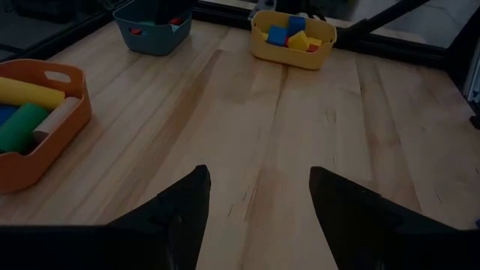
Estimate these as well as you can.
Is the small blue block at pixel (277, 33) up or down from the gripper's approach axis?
Move up.

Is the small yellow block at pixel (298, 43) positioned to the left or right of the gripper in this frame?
The answer is right.

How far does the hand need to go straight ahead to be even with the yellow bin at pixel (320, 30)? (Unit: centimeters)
Roughly 41.2 cm ahead of the tips.

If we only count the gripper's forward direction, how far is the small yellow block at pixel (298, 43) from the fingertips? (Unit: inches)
Looks like 14.8 in.

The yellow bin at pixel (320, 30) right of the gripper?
Yes.

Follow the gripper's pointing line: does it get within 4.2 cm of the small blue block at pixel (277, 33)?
No.

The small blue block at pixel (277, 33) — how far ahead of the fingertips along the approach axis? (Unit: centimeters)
Roughly 37.2 cm ahead of the tips.

